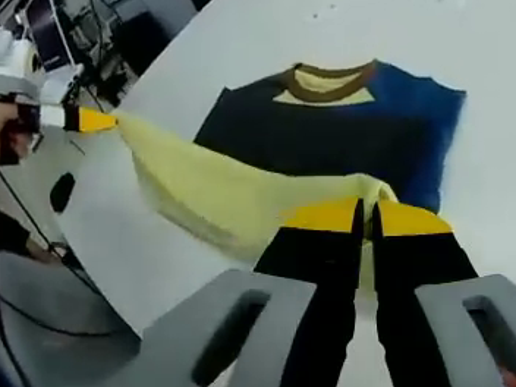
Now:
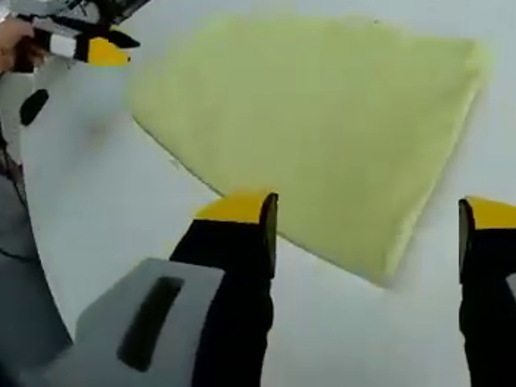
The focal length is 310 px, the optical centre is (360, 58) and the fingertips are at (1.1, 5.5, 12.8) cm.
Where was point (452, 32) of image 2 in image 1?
[433, 62]
